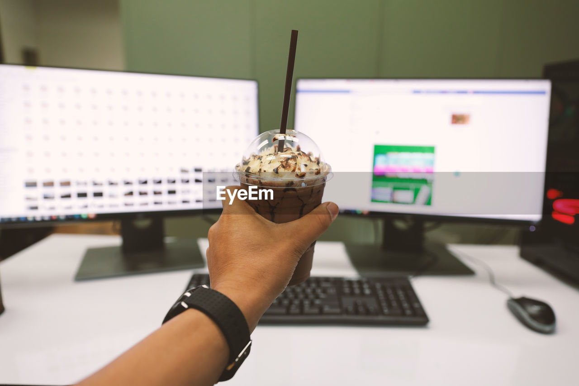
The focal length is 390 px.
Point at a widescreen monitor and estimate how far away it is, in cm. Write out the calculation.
Location: (428, 159)
Edge pixels: (296, 129), (545, 160)
Span in pixels = sqrt((545 - 296)^2 + (160 - 129)^2) = 251 px
True span: about 47.2 cm
Distance = focal length * true span / span in pixels = 390 * 47.2 / 251 = 73.3 cm
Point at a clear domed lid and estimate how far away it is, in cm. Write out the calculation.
Location: (283, 160)
Edge pixels: (243, 157), (323, 158)
Span in pixels = sqrt((323 - 243)^2 + (158 - 157)^2) = 80 px
True span: about 9.4 cm
Distance = focal length * true span / span in pixels = 390 * 9.4 / 80 = 45.8 cm
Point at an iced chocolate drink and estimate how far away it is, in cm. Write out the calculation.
Location: (285, 182)
Edge pixels: (274, 130), (307, 277)
Span in pixels = sqrt((307 - 274)^2 + (277 - 130)^2) = 151 px
True span: about 17.3 cm
Distance = focal length * true span / span in pixels = 390 * 17.3 / 151 = 44.7 cm
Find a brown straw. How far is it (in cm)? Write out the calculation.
Location: (287, 88)
Edge pixels: (279, 151), (295, 29)
Span in pixels = sqrt((295 - 279)^2 + (151 - 29)^2) = 123 px
True span: about 13.6 cm
Distance = focal length * true span / span in pixels = 390 * 13.6 / 123 = 43.1 cm
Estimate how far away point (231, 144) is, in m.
0.773
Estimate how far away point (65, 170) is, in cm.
68.7
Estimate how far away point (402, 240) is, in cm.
83.4
